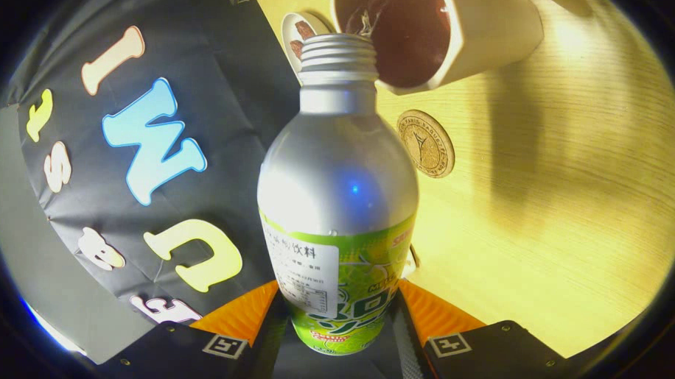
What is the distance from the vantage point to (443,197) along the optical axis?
286 mm

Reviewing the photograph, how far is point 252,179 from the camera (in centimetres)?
66.7

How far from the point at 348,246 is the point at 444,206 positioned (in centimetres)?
25.9

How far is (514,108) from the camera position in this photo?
0.419ft

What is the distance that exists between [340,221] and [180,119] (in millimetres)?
713

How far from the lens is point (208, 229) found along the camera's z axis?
0.660 metres

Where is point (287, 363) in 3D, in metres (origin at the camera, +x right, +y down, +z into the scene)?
(-0.213, 0.831, 0.728)

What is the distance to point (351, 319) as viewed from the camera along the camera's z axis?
0.331 ft

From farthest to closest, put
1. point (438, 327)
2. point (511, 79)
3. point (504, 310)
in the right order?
point (504, 310) > point (511, 79) > point (438, 327)

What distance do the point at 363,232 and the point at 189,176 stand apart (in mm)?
702

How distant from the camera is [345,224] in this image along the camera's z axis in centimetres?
7.2

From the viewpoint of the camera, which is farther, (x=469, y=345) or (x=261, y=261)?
(x=261, y=261)

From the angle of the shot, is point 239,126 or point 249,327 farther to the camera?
point 239,126

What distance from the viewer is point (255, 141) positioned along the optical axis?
0.644m

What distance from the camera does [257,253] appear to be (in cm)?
72.4

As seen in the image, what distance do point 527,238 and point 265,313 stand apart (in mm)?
236

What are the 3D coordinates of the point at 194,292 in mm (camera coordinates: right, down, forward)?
(-534, 443, 710)
